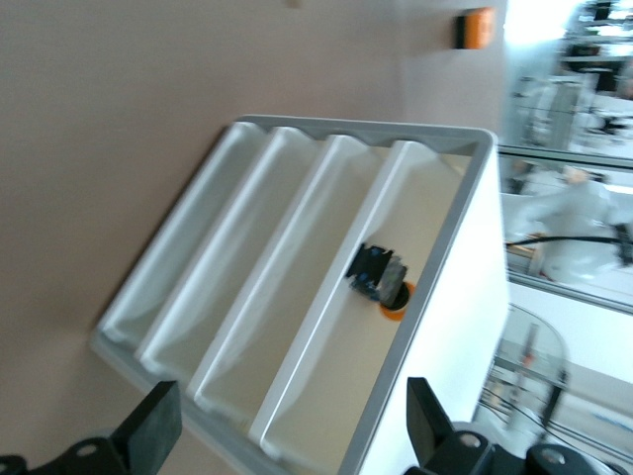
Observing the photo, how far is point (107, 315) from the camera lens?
36.4cm

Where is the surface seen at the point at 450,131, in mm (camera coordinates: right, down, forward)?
(101, -86, 295)

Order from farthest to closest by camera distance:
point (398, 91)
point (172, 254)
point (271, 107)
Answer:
point (398, 91)
point (271, 107)
point (172, 254)

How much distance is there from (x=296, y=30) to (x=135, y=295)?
14.66 inches

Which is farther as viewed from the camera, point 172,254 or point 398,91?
point 398,91

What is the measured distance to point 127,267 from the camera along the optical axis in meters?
0.378

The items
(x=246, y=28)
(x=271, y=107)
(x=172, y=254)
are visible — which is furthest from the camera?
(x=271, y=107)

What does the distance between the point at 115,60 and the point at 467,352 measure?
407mm

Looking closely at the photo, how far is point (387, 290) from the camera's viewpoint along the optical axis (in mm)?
291

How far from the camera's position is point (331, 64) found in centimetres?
55.8

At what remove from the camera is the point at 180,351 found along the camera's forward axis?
13.18 inches

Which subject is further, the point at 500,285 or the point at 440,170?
the point at 500,285

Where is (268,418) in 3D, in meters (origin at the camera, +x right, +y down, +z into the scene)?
(-0.034, 0.116, 0.252)

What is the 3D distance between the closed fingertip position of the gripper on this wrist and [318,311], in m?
0.106

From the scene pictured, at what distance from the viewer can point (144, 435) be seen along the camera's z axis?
0.392ft

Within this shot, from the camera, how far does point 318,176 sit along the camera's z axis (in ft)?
1.088

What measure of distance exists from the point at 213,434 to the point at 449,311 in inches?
7.36

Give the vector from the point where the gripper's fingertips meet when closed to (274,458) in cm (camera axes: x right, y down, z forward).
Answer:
(-1.9, 7.7, 8.1)

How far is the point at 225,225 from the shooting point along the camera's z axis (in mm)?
353

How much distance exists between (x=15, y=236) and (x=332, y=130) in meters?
0.273

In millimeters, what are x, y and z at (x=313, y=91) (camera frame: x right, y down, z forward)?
(-9, -212, 540)

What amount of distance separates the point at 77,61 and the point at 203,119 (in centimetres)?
12.6

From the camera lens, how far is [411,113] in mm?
810

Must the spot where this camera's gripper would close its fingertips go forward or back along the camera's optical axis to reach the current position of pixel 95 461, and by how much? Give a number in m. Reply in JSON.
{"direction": "back", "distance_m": 0.066}

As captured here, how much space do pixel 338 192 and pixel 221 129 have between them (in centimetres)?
17.6

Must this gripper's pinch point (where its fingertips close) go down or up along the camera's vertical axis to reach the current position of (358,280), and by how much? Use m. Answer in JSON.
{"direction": "up", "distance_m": 0.033}

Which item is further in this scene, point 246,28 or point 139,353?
point 246,28
